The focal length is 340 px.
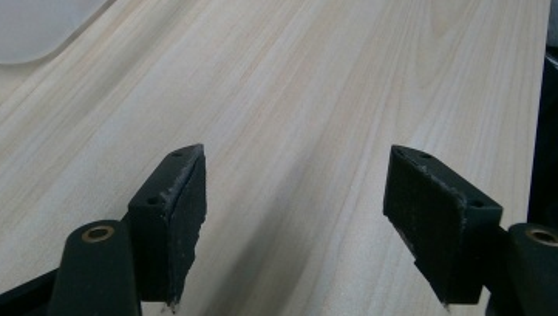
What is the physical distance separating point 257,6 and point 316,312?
15.0cm

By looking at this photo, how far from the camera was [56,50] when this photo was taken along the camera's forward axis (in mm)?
143

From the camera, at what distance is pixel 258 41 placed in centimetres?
17.0

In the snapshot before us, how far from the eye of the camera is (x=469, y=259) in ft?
0.243

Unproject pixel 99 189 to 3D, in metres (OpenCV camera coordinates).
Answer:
(-0.069, 0.012, 0.127)

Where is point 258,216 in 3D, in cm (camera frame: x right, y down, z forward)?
(-0.8, 2.4, 13.8)

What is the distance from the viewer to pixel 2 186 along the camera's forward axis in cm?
11.9

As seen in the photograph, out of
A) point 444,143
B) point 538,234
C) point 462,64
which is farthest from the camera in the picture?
point 462,64

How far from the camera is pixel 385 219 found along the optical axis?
0.492 feet

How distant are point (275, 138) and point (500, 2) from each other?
19.4 cm

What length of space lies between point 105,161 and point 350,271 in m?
0.108

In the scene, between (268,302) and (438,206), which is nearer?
(438,206)

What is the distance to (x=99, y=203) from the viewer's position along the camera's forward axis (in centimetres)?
12.5

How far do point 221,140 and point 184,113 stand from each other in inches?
0.80

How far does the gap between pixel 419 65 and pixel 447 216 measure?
13.6 cm

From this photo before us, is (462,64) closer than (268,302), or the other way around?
(268,302)

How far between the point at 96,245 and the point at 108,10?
0.139 metres

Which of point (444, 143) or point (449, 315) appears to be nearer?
point (449, 315)

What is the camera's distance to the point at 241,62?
0.163 metres

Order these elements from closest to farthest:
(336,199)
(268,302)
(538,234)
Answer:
(538,234)
(268,302)
(336,199)

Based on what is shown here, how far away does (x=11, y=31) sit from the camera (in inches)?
5.38

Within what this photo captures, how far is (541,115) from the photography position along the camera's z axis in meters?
0.274

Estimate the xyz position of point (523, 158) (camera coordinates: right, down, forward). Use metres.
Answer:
(0.129, 0.000, 0.180)
